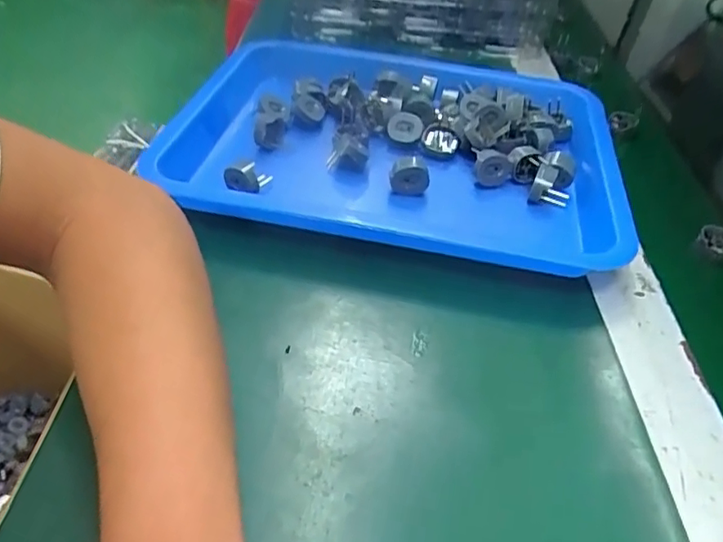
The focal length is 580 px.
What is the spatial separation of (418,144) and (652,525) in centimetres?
32.6

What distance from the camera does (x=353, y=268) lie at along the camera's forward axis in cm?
38.1

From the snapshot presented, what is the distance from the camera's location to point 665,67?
1.436 metres

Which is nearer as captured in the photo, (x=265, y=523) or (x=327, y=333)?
(x=265, y=523)

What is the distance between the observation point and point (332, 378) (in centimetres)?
30.9

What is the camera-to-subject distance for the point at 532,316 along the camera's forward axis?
35.4 cm

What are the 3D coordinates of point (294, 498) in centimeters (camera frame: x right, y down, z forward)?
(-3.0, 10.2, 26.0)

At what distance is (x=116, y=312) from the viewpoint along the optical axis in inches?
10.22

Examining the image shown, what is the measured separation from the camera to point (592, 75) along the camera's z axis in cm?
66.8

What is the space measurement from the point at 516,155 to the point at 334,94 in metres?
0.181

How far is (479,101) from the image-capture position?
1.640 feet

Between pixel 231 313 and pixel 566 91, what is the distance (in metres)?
0.373

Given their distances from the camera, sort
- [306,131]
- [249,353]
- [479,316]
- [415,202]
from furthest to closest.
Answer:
[306,131]
[415,202]
[479,316]
[249,353]

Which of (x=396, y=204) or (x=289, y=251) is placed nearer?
(x=289, y=251)

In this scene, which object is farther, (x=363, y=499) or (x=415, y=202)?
(x=415, y=202)

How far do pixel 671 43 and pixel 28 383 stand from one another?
5.450 feet

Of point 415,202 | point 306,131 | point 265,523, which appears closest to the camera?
point 265,523

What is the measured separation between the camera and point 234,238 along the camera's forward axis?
1.276ft

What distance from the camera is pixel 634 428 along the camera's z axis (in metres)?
0.294

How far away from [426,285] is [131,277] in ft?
0.600

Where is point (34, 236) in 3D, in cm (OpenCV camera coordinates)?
(-16.0, -1.7, 28.5)

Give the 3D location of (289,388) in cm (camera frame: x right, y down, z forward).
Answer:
(-3.8, 6.1, 30.4)

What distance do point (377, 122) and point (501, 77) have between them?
0.411 ft
